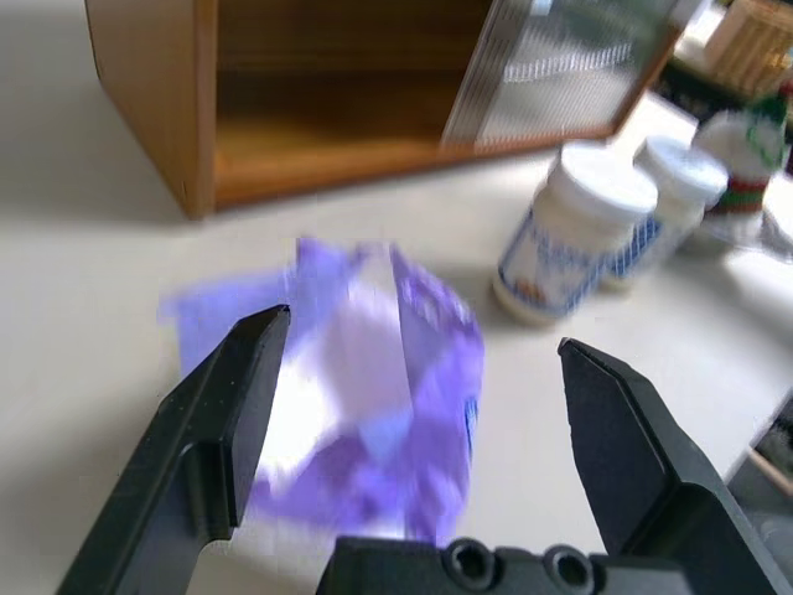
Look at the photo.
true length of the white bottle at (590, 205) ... 11 cm.
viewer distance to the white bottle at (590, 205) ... 24 cm.
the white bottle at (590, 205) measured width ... 5 cm.
